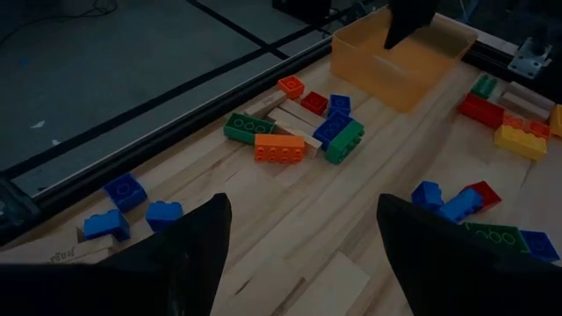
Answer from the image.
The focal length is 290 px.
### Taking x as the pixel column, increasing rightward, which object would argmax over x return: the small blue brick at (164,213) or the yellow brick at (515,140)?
The yellow brick.

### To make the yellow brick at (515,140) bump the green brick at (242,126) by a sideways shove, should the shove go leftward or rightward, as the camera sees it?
Leftward.

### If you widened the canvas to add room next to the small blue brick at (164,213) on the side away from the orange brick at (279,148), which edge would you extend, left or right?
Left.

